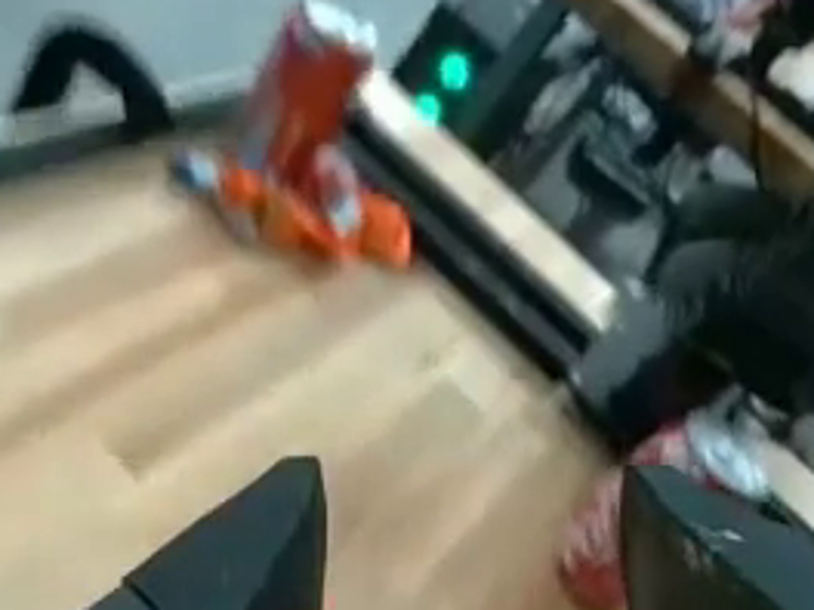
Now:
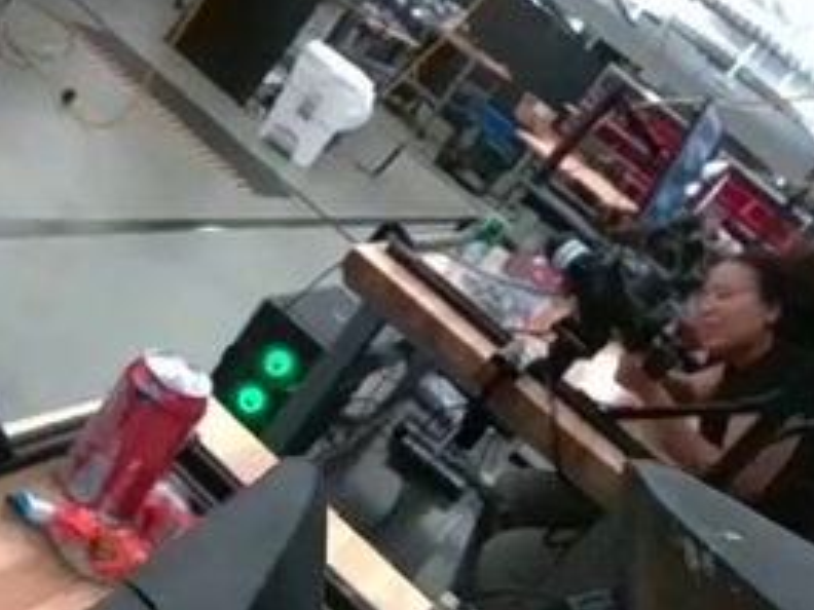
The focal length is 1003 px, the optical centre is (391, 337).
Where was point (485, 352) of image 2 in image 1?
[680, 46]
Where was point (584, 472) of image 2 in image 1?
[785, 177]
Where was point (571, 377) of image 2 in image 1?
[777, 73]
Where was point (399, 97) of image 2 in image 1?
out of view
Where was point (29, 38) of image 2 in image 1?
out of view
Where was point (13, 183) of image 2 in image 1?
out of view
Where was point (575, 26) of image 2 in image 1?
out of view
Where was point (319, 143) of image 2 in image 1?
out of view
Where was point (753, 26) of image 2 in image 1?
out of view
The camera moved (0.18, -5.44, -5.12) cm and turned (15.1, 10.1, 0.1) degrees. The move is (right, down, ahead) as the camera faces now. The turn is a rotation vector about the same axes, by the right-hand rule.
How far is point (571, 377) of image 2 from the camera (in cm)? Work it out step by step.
Match in image 1: (777, 73)
Lens distortion: small
With the camera's turn undone = (777, 73) rotated by (-15.1, -10.1, -0.1) degrees = (575, 349)
Shift in y = 349 - 377 = -28 px
Pixels from centre = 349 - 337 = 12 px
Depth = (focal length * move down - pixels from centre * move ahead) / shift = (1003 * (-5.44) - 12 * (-5.12)) / (-28) = (-5456.32 - (-61.44)) / (-28) = -5394.88 / (-28) = 192.7 cm
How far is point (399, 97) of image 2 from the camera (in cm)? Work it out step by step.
Match in image 1: out of view, so can't triangulate
Depth ≈ 568.1 cm
